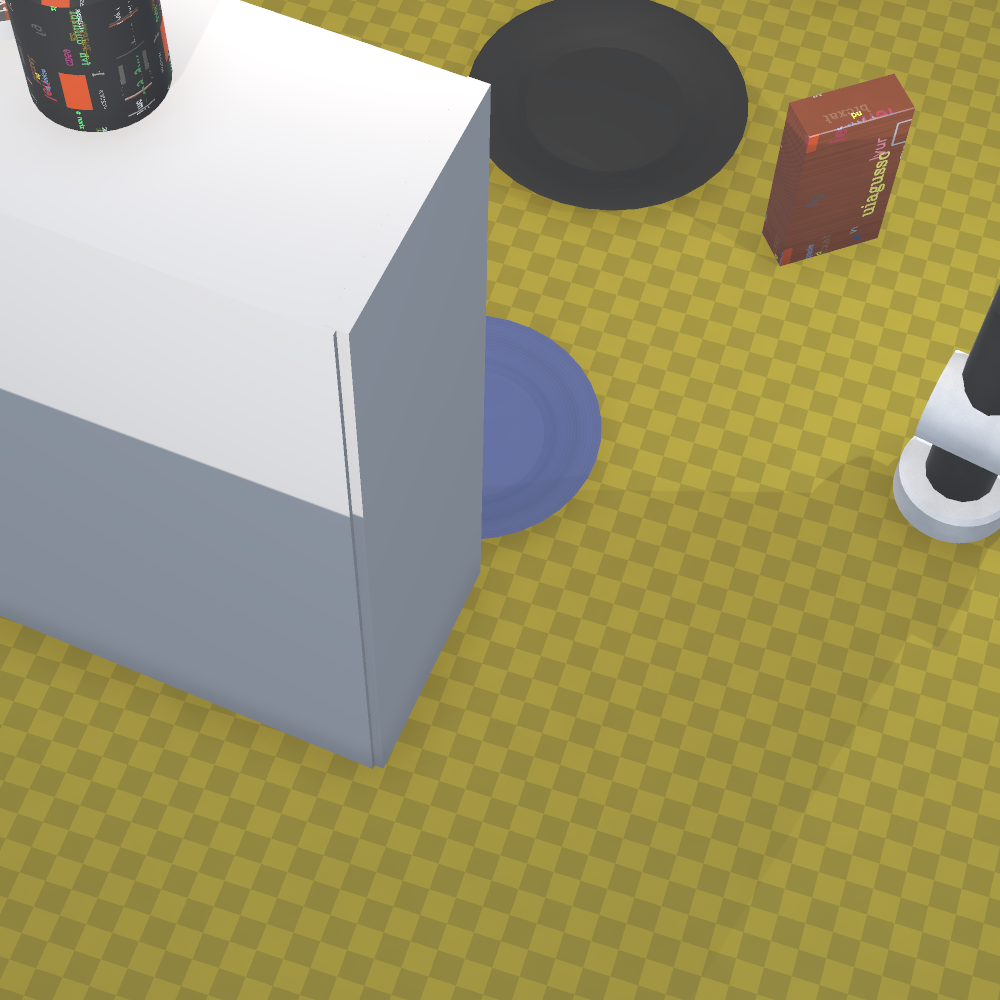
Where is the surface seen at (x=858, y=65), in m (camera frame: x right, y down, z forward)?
(0.332, -0.403, 1.892)

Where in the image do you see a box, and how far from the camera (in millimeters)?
(836, 168), 1677 millimeters

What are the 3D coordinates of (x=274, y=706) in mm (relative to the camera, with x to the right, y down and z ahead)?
(-167, 153, 1509)

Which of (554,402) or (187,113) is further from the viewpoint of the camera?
(554,402)

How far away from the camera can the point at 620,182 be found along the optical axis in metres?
1.806

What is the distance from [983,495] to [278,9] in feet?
2.633

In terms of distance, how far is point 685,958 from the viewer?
146.4 centimetres

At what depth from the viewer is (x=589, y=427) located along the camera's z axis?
5.479ft

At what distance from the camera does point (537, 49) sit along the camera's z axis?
188.3 cm

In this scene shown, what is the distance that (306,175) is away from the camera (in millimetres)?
1092

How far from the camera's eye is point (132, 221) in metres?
1.074

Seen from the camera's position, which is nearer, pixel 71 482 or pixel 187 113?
pixel 187 113

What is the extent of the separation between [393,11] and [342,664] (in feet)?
2.543

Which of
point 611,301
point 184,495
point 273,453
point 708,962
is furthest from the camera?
point 611,301

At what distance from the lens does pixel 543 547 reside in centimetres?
163.1

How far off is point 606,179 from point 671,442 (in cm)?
27.3

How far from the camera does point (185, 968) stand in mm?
1454

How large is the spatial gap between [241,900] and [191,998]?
0.078m
